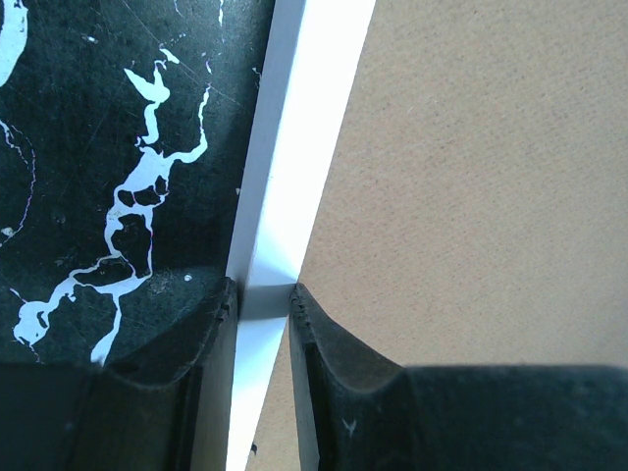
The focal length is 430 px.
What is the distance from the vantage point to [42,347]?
0.15m

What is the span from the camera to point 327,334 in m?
0.10

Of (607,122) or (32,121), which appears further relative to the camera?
(607,122)

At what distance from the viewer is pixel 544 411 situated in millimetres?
33

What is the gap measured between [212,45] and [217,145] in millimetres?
30

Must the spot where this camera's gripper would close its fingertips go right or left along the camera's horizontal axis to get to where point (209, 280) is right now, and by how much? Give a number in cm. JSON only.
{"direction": "left", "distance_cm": 2.2}

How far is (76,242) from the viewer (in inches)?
5.28

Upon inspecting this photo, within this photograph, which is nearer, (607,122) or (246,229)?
(246,229)

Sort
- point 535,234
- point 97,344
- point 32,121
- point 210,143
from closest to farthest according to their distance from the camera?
point 32,121
point 210,143
point 97,344
point 535,234

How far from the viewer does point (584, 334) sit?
24.1 centimetres

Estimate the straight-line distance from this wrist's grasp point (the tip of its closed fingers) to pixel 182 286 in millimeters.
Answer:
33

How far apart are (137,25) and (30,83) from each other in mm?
33

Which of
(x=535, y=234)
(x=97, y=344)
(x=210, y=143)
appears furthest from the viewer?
(x=535, y=234)

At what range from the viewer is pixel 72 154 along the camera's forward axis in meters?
0.12

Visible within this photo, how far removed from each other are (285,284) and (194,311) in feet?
0.12

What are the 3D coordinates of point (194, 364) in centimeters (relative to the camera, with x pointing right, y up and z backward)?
(-2.2, -2.4, -7.6)

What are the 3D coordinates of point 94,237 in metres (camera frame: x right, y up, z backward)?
(-0.074, -0.001, -0.136)

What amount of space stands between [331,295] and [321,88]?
0.283 ft

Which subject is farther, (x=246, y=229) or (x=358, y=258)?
(x=358, y=258)

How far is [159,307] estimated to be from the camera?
0.16m

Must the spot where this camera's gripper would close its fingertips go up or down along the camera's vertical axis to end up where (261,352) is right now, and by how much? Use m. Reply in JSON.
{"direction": "down", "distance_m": 0.023}

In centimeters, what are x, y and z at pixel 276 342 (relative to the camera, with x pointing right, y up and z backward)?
(-1.4, -3.8, -15.1)

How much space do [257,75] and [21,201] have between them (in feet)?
0.27

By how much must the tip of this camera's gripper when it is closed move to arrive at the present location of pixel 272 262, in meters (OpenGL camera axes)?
(0.005, 0.011, 0.016)

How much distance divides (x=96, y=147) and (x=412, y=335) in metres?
0.15

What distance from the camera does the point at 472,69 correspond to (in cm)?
13.6

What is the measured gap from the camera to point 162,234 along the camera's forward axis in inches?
5.68
